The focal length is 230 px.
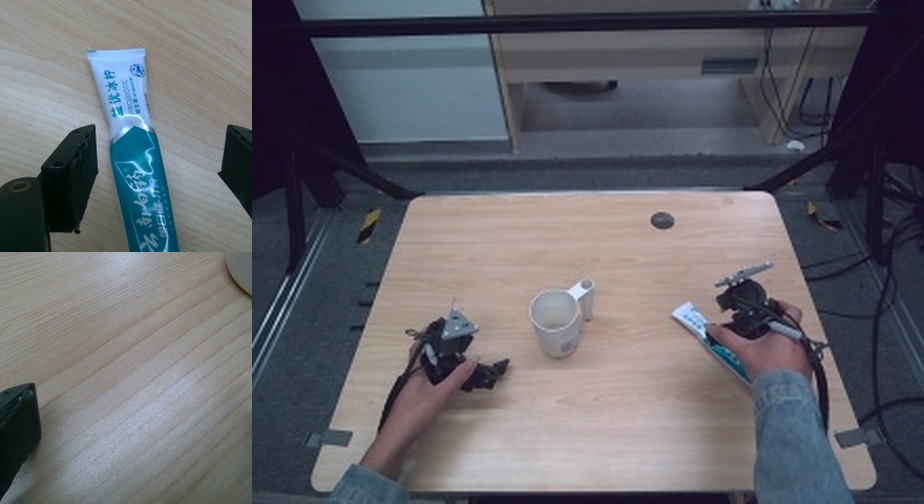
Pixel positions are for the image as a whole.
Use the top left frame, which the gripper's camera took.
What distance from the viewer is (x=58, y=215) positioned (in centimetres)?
7.2

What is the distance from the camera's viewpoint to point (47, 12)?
0.645ft

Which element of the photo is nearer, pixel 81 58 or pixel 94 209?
pixel 94 209

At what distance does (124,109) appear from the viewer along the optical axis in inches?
6.33

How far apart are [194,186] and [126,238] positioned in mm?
63

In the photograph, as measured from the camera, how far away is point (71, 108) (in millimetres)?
179

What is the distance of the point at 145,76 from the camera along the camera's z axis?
0.18 metres

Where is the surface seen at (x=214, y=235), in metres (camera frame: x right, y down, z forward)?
(0.065, 0.081, 0.163)

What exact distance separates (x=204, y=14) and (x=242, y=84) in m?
0.07

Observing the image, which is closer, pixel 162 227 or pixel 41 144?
pixel 162 227

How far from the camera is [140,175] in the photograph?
15.0cm

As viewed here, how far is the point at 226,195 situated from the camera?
17.0cm

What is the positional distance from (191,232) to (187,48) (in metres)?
0.15

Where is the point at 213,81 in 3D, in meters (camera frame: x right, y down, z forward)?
(0.076, -0.038, 0.192)

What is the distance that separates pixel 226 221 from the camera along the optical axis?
166 mm

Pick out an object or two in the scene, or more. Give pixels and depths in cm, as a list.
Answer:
- toothpaste tube [136,157]: 15.3 cm

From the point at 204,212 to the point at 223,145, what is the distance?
5.5 centimetres
